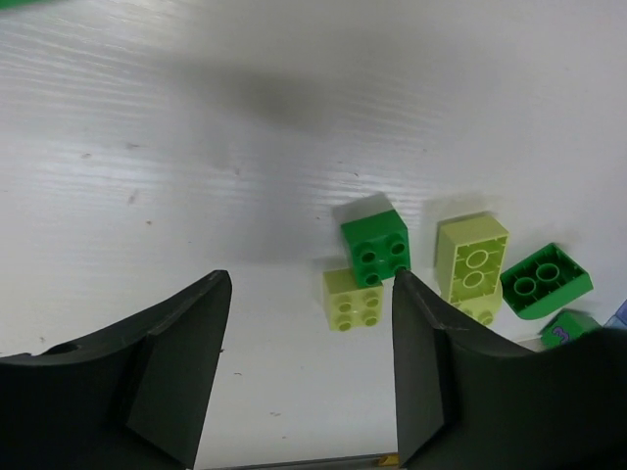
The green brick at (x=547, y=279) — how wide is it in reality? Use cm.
4.7 centimetres

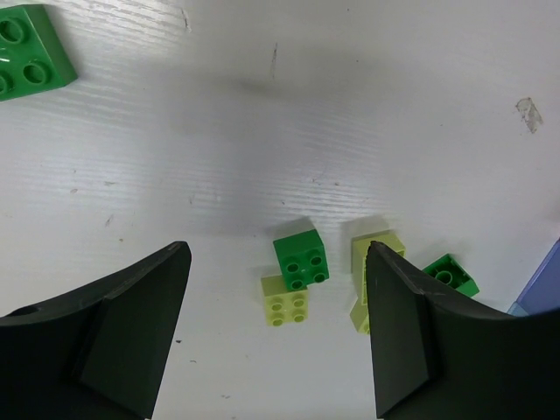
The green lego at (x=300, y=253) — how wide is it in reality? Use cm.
3.0 centimetres

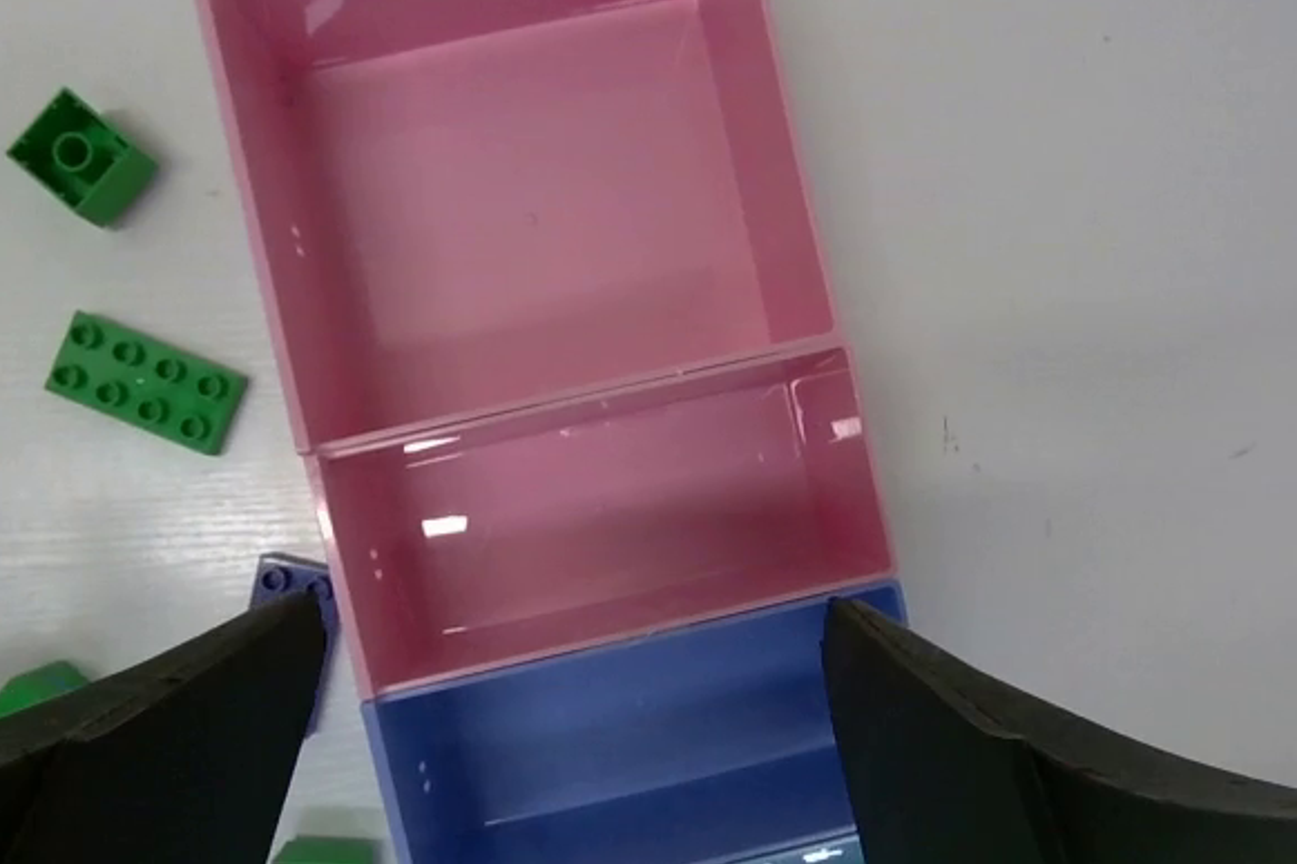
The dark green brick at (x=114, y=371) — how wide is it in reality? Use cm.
3.1 centimetres

